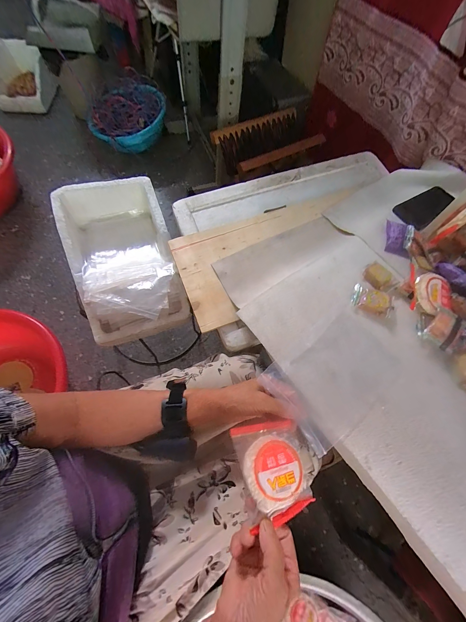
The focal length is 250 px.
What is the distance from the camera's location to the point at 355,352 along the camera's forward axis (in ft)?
1.32

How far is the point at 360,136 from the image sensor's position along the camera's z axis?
77.7 cm

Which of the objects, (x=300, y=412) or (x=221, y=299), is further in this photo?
(x=221, y=299)

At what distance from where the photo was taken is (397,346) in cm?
40.7

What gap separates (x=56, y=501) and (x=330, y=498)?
2.499 feet

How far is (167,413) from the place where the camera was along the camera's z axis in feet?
1.13

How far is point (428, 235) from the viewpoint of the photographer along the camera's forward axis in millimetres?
487

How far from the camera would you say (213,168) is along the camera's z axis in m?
1.18

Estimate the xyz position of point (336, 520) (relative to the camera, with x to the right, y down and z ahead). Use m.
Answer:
(0.299, 0.604, 0.697)

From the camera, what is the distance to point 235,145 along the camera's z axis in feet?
2.74

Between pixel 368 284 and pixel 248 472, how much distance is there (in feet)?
1.21

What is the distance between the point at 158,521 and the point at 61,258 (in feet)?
3.07

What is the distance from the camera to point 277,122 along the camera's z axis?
858 mm

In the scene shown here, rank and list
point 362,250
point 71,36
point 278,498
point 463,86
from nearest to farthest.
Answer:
point 278,498 < point 362,250 < point 463,86 < point 71,36

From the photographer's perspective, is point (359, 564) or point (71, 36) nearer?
point (359, 564)

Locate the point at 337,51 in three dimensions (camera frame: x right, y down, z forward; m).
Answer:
(0.312, -0.772, 0.745)

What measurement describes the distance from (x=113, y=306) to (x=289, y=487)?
0.42 m

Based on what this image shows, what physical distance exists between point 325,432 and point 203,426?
181mm

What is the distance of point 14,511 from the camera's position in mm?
225

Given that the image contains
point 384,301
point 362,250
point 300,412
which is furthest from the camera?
point 362,250

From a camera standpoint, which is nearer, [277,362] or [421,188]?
[277,362]

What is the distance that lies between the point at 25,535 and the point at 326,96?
121.8 cm

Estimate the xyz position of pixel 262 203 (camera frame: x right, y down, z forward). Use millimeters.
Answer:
(67, -246, 570)
